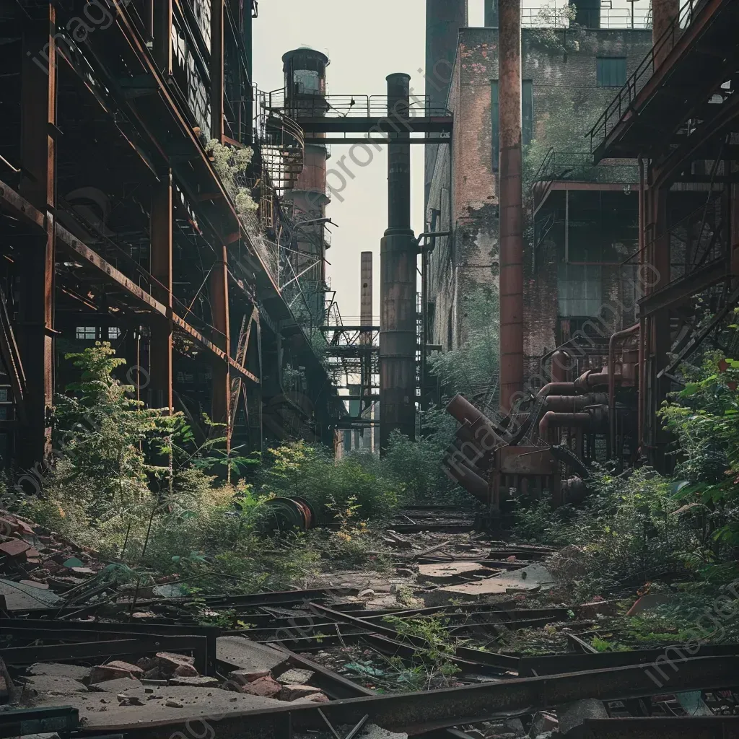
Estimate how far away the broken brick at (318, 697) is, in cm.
444.1
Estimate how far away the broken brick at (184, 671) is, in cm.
469.1
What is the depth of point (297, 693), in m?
4.58
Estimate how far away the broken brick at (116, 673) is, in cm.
452.3
